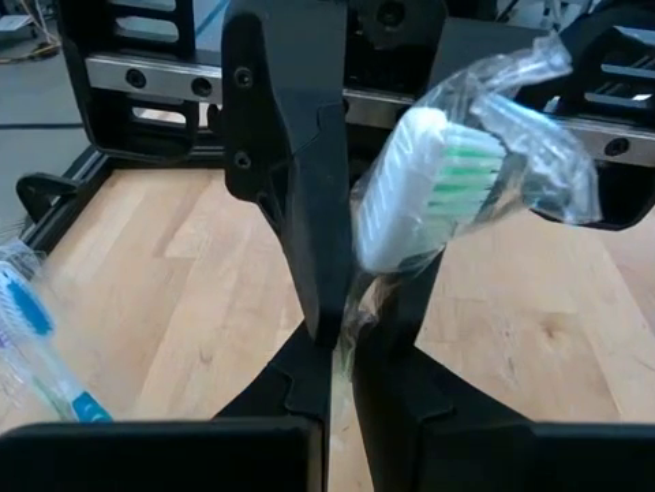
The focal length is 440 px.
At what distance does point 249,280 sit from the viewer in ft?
1.274

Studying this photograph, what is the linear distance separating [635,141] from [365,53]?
0.259 ft

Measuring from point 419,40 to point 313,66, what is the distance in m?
0.032

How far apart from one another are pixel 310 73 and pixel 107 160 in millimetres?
503

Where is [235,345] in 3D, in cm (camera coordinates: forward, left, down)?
(33.9, 7.2, 7.7)

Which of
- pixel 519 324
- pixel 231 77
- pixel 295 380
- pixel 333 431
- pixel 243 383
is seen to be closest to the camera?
pixel 295 380

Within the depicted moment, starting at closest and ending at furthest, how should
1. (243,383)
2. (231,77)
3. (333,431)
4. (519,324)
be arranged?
1. (231,77)
2. (333,431)
3. (243,383)
4. (519,324)

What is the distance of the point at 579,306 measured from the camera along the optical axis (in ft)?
1.162

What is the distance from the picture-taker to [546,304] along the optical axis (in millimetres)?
358

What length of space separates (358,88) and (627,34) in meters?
0.066

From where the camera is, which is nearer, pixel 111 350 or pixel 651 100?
pixel 651 100

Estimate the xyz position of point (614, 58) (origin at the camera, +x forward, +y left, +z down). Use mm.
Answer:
(125, -78, -51)

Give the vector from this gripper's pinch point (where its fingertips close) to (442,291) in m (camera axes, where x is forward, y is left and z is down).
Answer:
(0.262, -0.092, 0.018)

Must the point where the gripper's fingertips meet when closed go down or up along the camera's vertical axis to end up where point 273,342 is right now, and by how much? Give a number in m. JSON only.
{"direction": "down", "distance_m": 0.054}

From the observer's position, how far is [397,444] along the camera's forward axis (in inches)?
2.73

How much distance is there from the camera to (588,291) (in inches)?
14.34

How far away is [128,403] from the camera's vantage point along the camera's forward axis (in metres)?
0.305

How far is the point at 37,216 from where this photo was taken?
0.474 m

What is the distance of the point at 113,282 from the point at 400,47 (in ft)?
1.181

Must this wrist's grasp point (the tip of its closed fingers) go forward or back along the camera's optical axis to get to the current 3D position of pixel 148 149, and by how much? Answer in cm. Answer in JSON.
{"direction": "forward", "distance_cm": 3.7}

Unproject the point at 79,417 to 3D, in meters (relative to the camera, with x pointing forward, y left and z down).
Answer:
(0.181, 0.106, 0.073)

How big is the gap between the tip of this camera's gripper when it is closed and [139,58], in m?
0.096

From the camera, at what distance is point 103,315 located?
36.4 centimetres

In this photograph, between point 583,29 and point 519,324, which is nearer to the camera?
point 583,29

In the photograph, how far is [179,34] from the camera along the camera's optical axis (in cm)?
12.4

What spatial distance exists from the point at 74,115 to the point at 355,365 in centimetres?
299.9

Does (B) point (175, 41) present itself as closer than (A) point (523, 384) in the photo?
Yes
